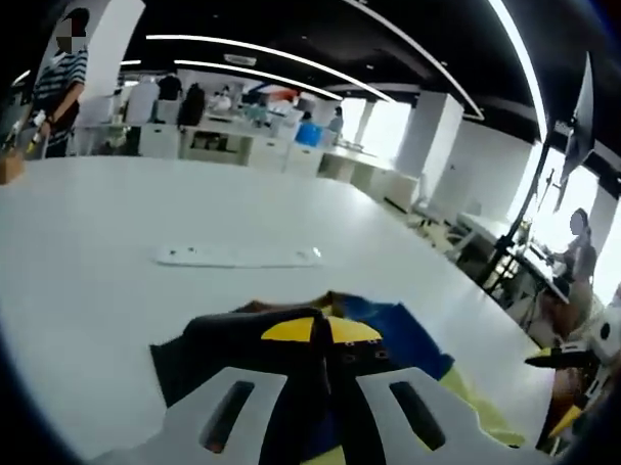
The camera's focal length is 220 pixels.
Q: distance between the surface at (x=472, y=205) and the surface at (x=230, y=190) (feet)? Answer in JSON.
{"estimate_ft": 8.4}
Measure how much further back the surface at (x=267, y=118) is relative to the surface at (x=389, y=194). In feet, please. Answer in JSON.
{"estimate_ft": 4.9}
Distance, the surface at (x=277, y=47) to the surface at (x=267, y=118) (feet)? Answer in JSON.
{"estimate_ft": 5.8}
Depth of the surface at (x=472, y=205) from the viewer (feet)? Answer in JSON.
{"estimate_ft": 6.6}
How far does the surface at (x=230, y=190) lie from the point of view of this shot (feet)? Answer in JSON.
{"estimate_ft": 1.9}
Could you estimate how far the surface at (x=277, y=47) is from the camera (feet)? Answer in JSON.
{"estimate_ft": 10.9}
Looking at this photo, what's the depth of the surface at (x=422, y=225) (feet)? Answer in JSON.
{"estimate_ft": 8.9}
